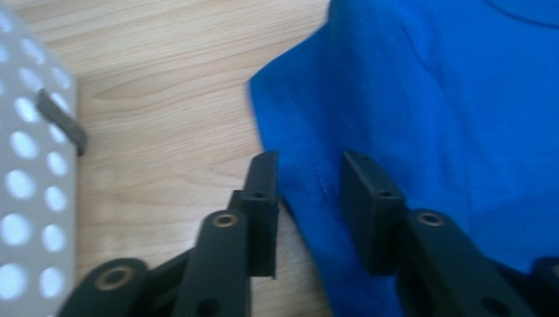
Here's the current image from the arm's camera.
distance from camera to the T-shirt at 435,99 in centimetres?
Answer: 10.9 centimeters.
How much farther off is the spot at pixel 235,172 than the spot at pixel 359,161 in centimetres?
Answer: 3.2 centimeters.
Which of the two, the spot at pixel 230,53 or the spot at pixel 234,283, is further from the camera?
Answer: The spot at pixel 230,53.
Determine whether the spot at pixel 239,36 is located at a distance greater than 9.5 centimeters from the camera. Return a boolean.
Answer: True
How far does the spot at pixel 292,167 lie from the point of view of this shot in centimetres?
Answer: 10.2 centimeters.
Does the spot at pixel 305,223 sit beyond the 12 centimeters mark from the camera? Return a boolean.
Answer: False
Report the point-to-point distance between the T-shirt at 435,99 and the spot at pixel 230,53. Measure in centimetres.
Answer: 9.8 centimeters.
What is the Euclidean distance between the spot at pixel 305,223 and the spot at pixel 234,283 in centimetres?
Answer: 4.5 centimeters.
